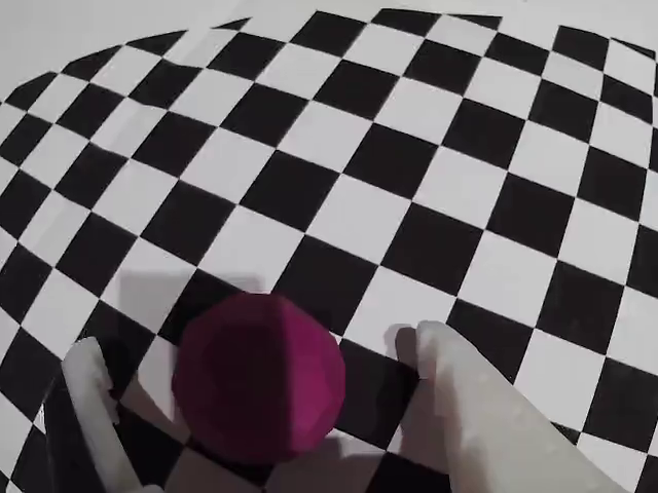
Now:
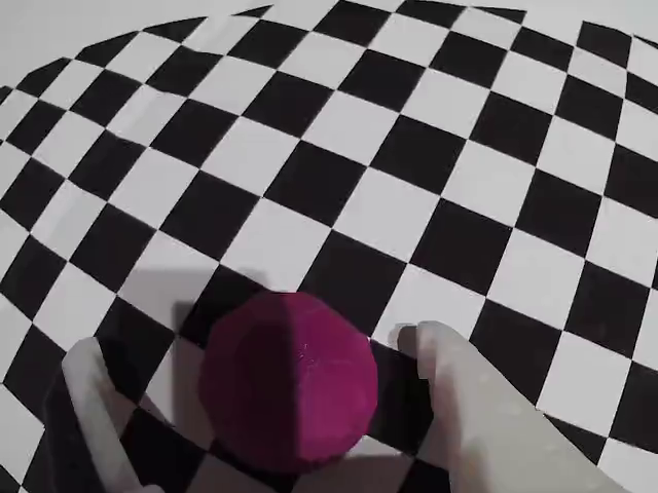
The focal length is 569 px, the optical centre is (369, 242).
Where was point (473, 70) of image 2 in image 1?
[447, 77]
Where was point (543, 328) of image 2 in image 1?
[513, 325]
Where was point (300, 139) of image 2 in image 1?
[276, 148]
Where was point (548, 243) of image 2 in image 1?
[519, 245]
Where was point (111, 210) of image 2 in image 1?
[95, 218]
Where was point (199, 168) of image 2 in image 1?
[179, 178]
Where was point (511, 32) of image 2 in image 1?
[486, 38]
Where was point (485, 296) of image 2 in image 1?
[456, 296]
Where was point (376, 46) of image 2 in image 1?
[351, 56]
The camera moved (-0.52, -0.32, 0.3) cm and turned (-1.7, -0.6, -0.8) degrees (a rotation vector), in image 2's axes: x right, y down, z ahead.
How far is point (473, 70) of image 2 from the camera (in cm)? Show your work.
In image 1: (447, 77)
Lens distortion: too large to triangulate
Estimated depth ≈ 16.2 cm
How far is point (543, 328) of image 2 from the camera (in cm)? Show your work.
In image 1: (513, 325)
Lens distortion: too large to triangulate
Estimated depth ≈ 12.5 cm
